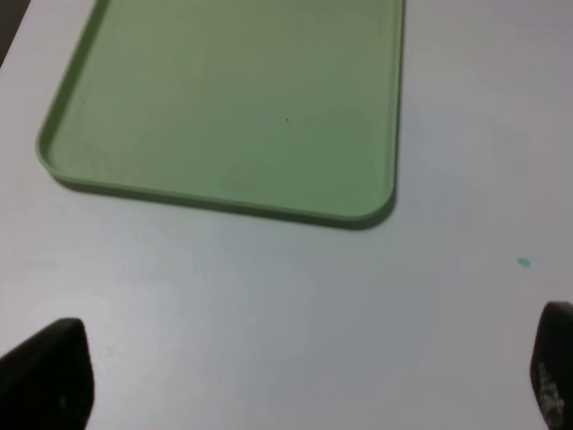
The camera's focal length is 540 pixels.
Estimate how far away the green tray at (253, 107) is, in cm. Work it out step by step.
Real size ~ 27.4 cm
Edges: (55, 99), (397, 114)
Size in pixels = sqrt((397 - 55)**2 + (114 - 99)**2) = 342 px
Distance = focal length * real size / size in pixels = 540 * 27.4 / 342 = 43.3 cm
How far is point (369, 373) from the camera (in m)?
0.346
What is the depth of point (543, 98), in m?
0.458
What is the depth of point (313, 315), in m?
0.363
